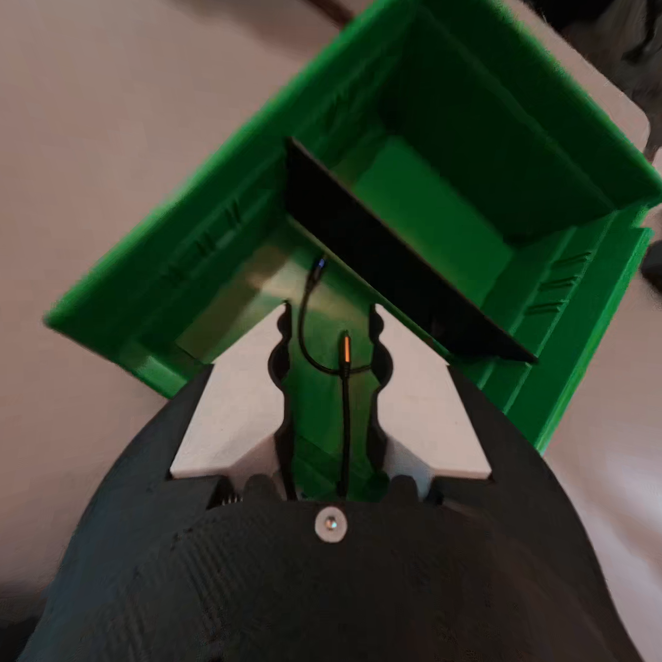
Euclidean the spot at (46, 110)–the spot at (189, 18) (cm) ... 13
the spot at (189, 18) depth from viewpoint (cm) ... 22
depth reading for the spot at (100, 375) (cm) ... 19
